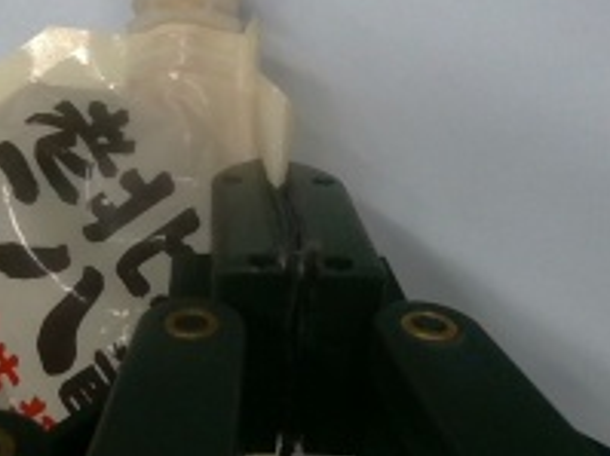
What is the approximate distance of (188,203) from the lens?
0.112 m

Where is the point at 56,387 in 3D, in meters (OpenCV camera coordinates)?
(-0.037, 0.024, 0.096)

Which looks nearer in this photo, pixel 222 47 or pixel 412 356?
pixel 412 356

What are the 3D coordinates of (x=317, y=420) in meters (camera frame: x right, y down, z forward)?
(0.001, 0.023, 0.082)

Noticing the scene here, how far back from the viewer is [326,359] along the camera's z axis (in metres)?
0.080

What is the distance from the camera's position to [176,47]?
11.9cm

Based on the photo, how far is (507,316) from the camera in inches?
4.80

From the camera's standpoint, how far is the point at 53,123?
0.382ft

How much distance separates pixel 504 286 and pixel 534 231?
1.3cm

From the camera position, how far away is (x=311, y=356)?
0.080 metres

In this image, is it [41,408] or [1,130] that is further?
[1,130]

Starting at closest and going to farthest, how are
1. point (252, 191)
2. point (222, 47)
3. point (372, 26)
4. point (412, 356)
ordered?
1. point (412, 356)
2. point (252, 191)
3. point (222, 47)
4. point (372, 26)

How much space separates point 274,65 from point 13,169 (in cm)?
5.7

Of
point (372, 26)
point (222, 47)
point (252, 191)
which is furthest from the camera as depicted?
point (372, 26)

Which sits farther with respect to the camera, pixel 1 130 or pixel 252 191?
pixel 1 130

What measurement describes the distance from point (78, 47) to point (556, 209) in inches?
3.82

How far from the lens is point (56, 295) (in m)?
0.101

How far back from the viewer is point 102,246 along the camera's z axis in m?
0.107

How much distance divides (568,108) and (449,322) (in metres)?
0.078

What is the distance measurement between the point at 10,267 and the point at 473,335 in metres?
0.070

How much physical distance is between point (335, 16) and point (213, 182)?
58 millimetres

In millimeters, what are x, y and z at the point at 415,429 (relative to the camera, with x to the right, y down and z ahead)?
(10, 19, 66)

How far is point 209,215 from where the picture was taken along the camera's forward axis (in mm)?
106
